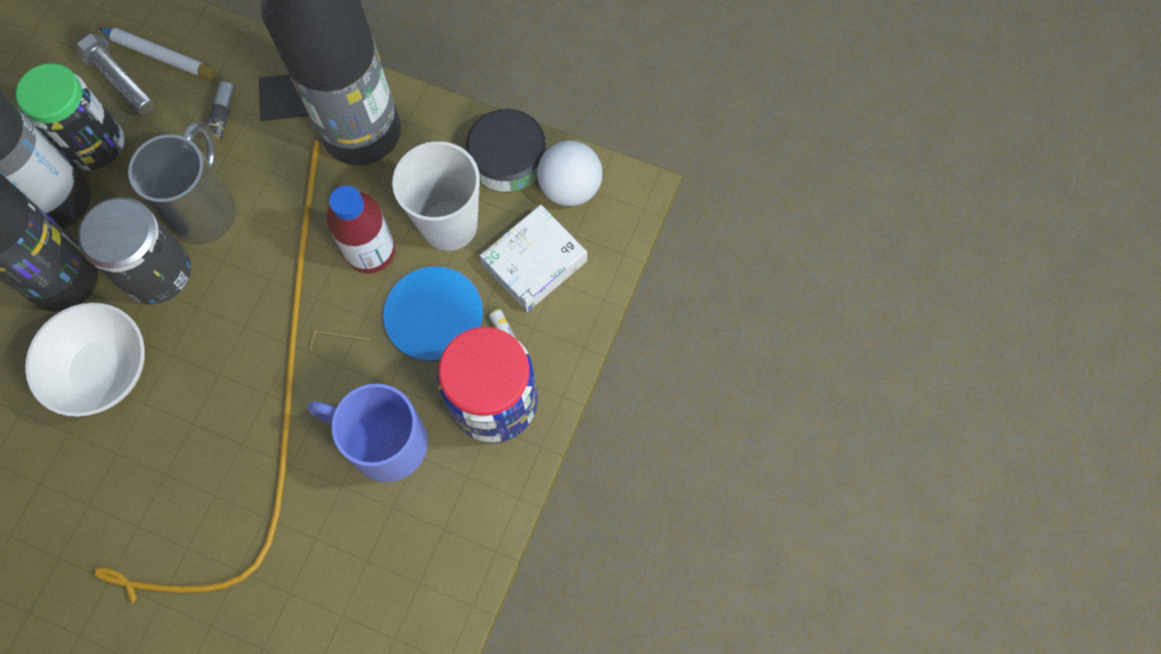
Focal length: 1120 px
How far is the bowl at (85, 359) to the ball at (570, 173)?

About 52.9 cm.

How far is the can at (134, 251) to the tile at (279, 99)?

About 26.5 cm.

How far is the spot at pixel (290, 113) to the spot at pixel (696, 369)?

About 82.5 cm.

